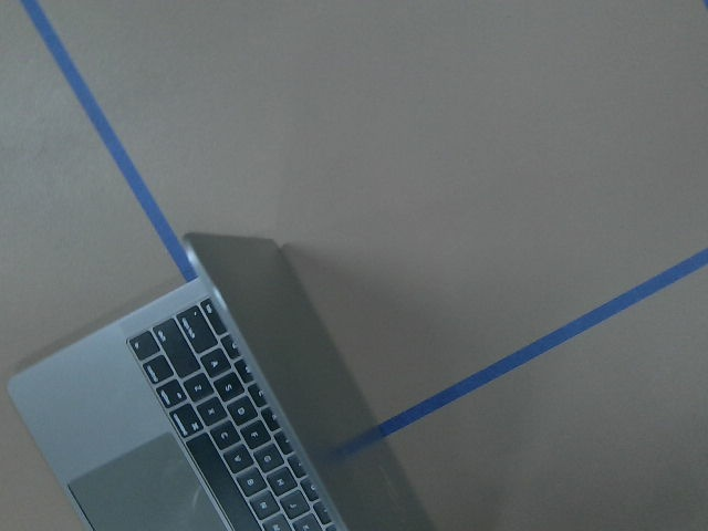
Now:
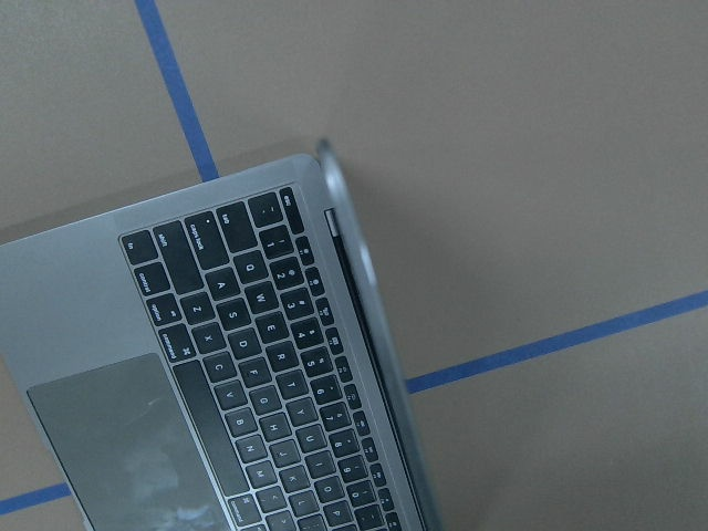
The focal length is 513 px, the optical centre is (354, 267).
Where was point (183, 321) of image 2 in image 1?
[188, 400]
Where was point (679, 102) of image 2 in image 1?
[557, 140]
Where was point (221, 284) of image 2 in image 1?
[215, 363]
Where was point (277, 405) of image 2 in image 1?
[279, 461]
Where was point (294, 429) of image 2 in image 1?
[299, 480]
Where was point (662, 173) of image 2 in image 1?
[560, 199]
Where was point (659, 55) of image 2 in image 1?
[529, 109]
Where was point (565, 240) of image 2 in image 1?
[495, 271]
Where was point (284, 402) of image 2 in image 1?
[285, 456]
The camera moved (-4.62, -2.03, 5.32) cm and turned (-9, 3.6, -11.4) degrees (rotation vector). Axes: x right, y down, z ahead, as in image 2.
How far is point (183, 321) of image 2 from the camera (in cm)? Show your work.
Match in image 1: (188, 400)
Lens distortion: small
With the camera's turn undone = (188, 400) rotated by (9, -3.6, 11.4) degrees = (141, 281)
Shift in x = 141 - 183 = -42 px
Pixels from centre = 141 - 354 = -213 px
Depth = (focal length · move right - pixels from centre · move ahead) / shift = (513 · (-4.62) - (-213) · 5.32) / (-42) = (-2370.06 - (-1133.16)) / (-42) = -1236.9 / (-42) = 29.5 cm
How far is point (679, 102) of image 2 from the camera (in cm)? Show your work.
Match in image 1: (557, 140)
Lens distortion: small
With the camera's turn undone = (557, 140) rotated by (9, -3.6, 11.4) degrees = (558, 97)
Shift in x = 558 - 679 = -121 px
Pixels from centre = 558 - 354 = 204 px
Depth = (focal length · move right - pixels from centre · move ahead) / shift = (513 · (-4.62) - 204 · 5.32) / (-121) = (-2370.06 - 1085.28) / (-121) = -3455.34 / (-121) = 28.6 cm
